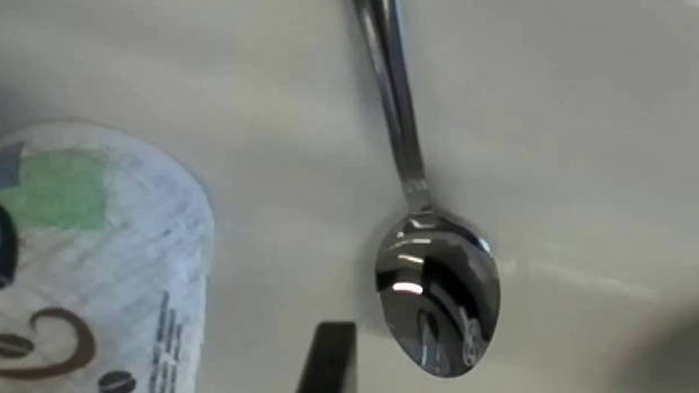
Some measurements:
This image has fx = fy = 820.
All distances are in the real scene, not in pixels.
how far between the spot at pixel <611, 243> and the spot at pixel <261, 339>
11.8 cm
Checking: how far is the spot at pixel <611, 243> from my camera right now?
22.8 cm
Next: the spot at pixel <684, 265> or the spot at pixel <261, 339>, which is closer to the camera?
the spot at pixel <684, 265>
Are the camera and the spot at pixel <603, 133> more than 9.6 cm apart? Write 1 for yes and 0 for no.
1
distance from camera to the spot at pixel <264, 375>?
29.0 cm
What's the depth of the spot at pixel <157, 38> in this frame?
19.2 cm
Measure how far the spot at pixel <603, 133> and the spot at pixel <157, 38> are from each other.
10.7 cm
